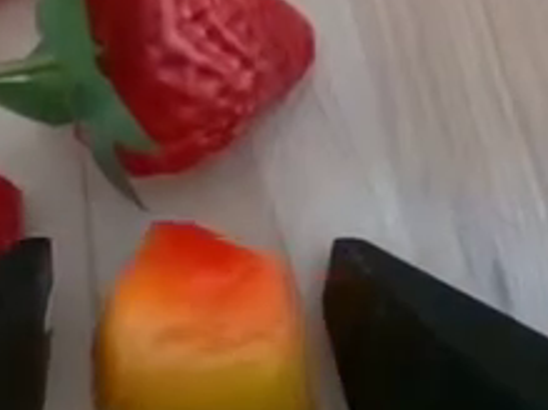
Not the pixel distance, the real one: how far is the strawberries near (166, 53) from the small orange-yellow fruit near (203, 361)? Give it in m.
~0.036 m
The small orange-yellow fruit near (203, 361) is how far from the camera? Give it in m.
0.089 m or so.
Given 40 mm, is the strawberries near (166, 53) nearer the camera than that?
No.
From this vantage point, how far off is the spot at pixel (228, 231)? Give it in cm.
The camera is 11.8 cm from the spot at pixel (228, 231).
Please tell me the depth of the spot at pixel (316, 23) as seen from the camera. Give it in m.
It's roughly 0.125 m from the lens.
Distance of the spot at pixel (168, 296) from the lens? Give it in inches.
3.6 in or so.
